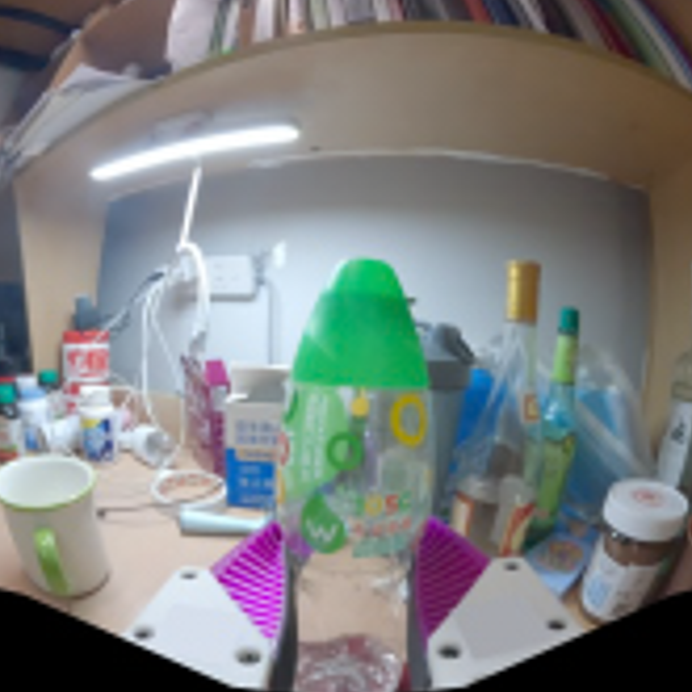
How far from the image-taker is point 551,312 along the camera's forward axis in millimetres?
514

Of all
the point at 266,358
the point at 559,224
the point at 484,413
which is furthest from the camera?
the point at 266,358

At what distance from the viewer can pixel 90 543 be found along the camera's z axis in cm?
19.1

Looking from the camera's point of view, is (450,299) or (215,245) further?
(215,245)

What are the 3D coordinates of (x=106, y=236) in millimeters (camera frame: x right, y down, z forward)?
(-593, -281, 741)

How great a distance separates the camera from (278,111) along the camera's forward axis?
0.340 m

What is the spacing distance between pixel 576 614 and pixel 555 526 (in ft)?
0.409

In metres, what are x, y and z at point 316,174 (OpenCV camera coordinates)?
(-0.052, -0.307, 0.603)

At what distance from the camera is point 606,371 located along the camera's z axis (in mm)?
293

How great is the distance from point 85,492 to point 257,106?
1.305 ft

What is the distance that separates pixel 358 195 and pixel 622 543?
0.597m

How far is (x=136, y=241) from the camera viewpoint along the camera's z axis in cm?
71.6

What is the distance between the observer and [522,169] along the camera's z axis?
508 millimetres

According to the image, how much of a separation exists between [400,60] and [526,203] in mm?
367

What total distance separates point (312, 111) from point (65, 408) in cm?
57.9

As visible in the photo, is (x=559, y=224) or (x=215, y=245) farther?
(x=215, y=245)

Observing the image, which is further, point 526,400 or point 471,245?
point 471,245

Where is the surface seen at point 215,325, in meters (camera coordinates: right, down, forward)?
(-0.246, -0.042, 0.667)

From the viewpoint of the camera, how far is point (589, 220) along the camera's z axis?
1.588 feet

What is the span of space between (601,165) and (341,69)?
0.354 m

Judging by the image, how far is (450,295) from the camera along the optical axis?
1.826ft

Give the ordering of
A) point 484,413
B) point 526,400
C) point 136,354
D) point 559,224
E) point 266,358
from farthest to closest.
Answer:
point 136,354
point 266,358
point 559,224
point 484,413
point 526,400

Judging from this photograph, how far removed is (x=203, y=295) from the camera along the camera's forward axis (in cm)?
38.1
